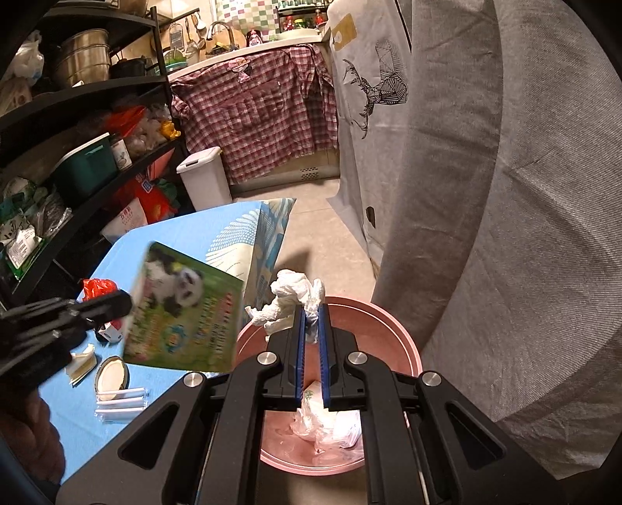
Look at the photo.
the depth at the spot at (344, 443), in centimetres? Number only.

33.5

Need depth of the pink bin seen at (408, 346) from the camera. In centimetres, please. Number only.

26.8

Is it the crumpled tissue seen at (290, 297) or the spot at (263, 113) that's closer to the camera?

crumpled tissue seen at (290, 297)

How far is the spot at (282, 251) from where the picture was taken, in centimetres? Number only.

91.8

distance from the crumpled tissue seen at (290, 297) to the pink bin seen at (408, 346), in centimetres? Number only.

21.9

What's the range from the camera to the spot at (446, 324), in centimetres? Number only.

29.5

